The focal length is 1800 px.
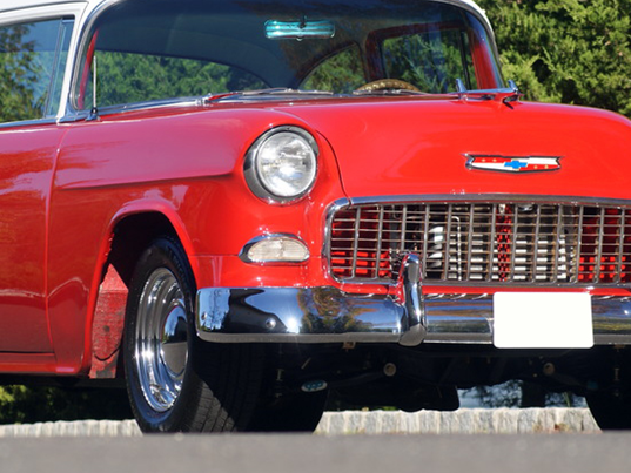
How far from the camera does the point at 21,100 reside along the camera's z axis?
7453 millimetres

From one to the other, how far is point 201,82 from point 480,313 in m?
1.74

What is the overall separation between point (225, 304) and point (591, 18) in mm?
8854

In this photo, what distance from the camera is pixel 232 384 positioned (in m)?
5.99

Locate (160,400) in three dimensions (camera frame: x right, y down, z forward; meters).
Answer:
(-0.54, 0.57, 6.27)

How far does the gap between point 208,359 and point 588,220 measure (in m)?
1.47

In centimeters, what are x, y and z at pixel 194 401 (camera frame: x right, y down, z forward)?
(-40, 55, 598)

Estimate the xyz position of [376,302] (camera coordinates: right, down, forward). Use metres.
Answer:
(0.20, 0.22, 5.91)

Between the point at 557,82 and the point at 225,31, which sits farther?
the point at 557,82

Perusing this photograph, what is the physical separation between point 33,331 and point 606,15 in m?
8.25

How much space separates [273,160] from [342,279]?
1.54 feet

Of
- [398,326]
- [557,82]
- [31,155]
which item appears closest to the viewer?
[398,326]

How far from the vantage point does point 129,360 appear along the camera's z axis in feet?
20.9

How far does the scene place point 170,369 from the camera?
627 cm

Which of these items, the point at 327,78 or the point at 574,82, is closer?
the point at 327,78

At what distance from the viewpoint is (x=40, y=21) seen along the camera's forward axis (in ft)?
24.8

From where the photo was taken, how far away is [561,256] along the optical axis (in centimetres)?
635

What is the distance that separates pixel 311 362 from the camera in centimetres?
624

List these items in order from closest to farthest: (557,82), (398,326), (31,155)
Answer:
(398,326)
(31,155)
(557,82)

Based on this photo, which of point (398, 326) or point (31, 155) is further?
point (31, 155)

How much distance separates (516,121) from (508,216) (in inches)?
13.6

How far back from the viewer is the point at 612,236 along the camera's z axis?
645cm

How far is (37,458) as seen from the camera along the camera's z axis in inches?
187
